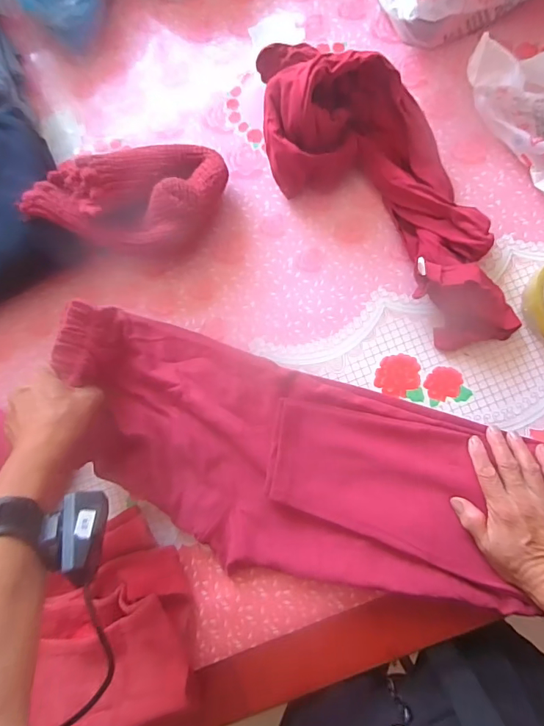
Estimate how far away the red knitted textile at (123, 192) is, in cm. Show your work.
Endpoints: (21, 198), (222, 196)
Actual span ~ 25.5 cm
Span in pixels = sqrt((222 - 21)**2 + (198 - 196)**2) = 201 px
Focal length ~ 450 px
Distance = focal length * actual span / span in pixels = 450 * 25.5 / 201 = 57.1 cm
